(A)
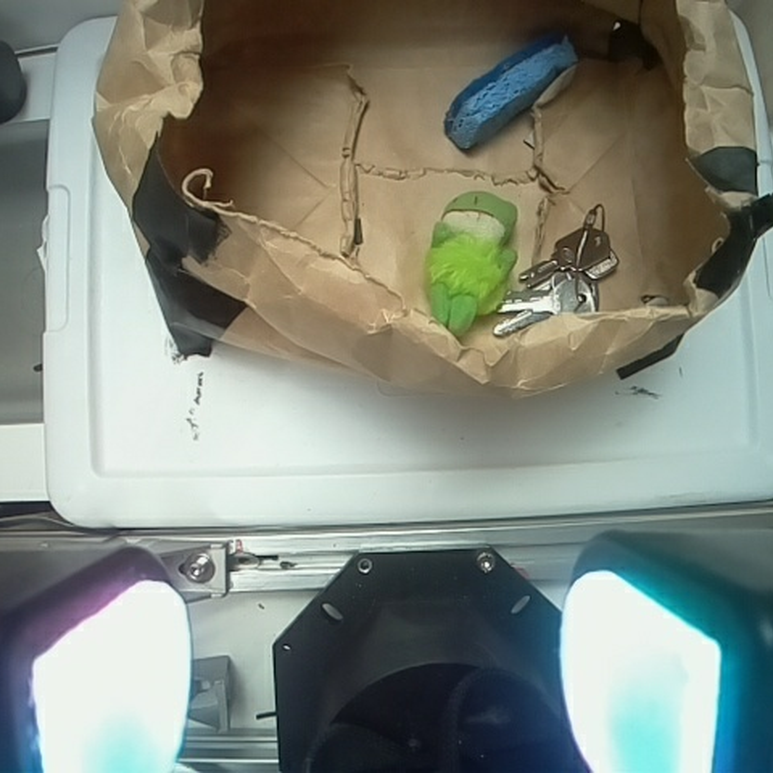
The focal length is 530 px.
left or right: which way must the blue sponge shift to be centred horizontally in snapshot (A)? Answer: left
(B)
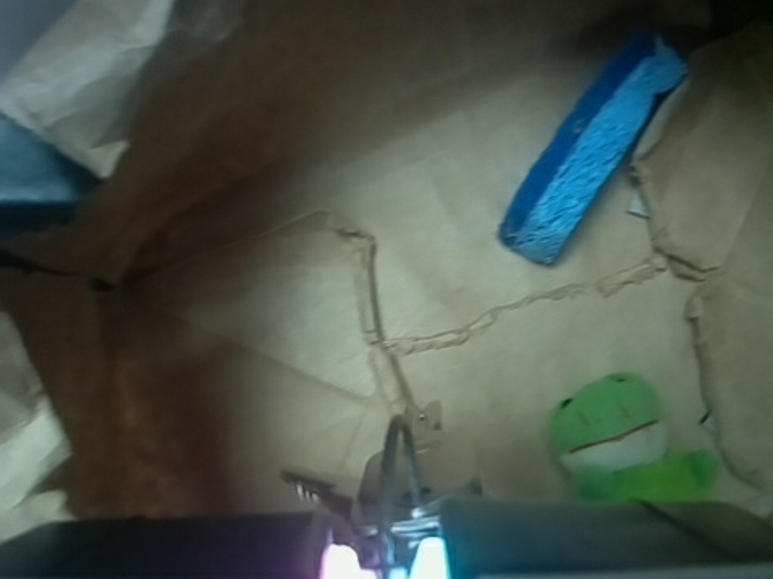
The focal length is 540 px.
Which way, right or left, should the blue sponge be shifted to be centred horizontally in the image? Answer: left
